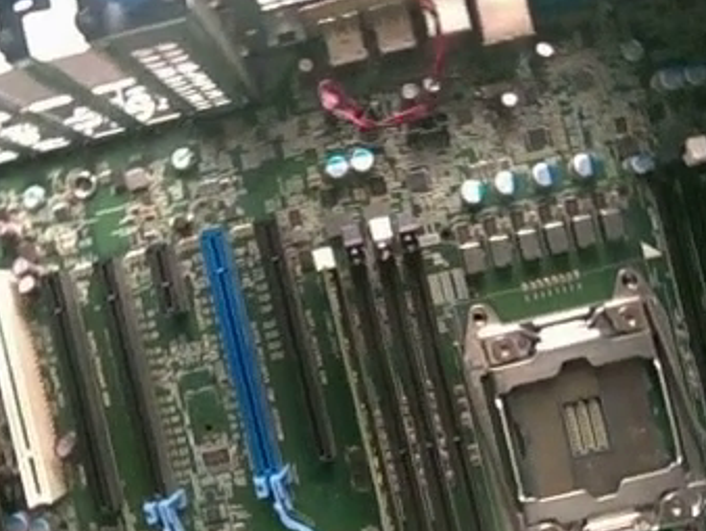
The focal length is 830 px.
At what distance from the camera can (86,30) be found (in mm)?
200

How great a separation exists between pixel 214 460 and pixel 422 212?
0.395ft

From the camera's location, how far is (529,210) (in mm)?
303

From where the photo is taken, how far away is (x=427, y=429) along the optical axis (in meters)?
0.297

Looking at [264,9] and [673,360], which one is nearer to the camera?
[264,9]

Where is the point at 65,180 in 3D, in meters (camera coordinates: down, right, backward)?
(-0.032, -0.109, -0.310)

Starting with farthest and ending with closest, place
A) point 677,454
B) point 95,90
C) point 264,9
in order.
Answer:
point 677,454 > point 264,9 > point 95,90

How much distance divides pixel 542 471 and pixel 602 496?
0.077 feet

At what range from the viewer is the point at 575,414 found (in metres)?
0.300

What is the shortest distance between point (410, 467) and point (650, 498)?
8.7 centimetres

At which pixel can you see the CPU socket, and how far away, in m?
(583, 427), 0.300 m

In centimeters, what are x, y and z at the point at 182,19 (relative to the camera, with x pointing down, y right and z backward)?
(-6.0, -4.1, -19.9)

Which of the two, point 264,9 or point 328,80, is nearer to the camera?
point 264,9

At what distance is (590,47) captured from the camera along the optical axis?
303 millimetres

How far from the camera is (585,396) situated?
29.9cm

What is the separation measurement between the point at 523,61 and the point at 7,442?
9.45 inches

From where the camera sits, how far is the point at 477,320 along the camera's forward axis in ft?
0.996

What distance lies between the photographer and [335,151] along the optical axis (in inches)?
12.06
